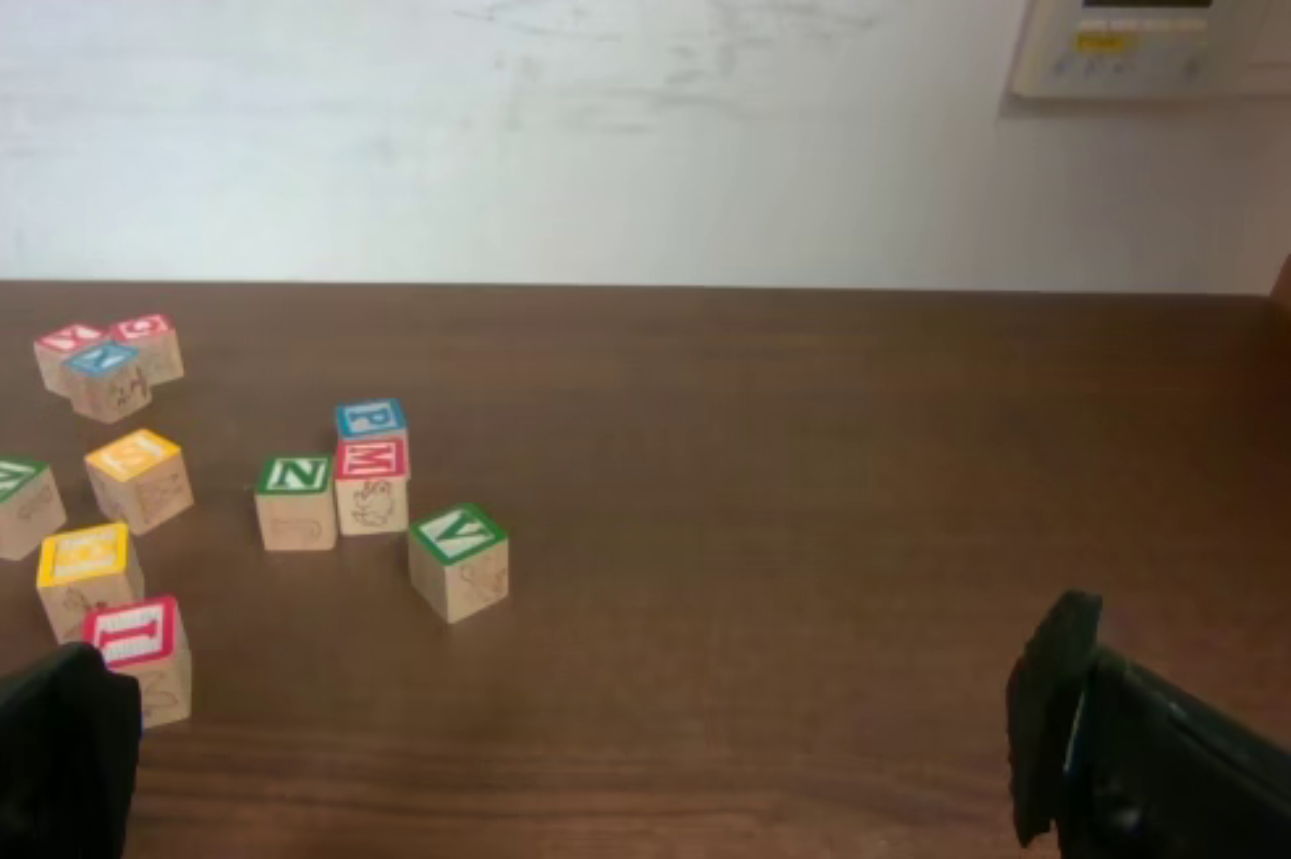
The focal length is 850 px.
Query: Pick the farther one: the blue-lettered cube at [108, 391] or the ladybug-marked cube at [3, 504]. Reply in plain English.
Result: Looking at the blue-lettered cube at [108, 391] and the ladybug-marked cube at [3, 504], the one further back is the blue-lettered cube.
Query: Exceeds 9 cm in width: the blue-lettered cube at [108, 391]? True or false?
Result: false
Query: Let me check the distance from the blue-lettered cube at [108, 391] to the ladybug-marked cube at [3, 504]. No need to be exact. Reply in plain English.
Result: Taking depth into account, the blue-lettered cube at [108, 391] and the ladybug-marked cube at [3, 504] are 11 cm apart.
